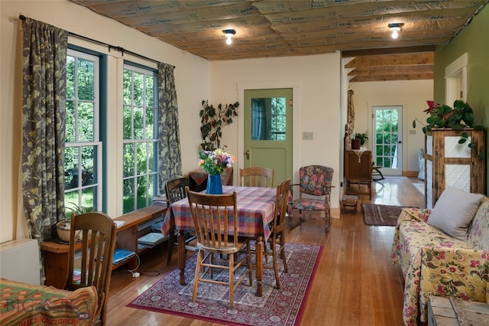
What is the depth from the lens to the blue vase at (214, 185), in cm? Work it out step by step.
Edge pixels: (214, 174), (214, 194)
Actual size across the view ≈ 18.8 cm
Apparent size = 194 - 174 = 20 px
Focal length ≈ 360 px
Distance = focal length × actual size / apparent size = 360 × 18.8 / 20 = 338.4 cm
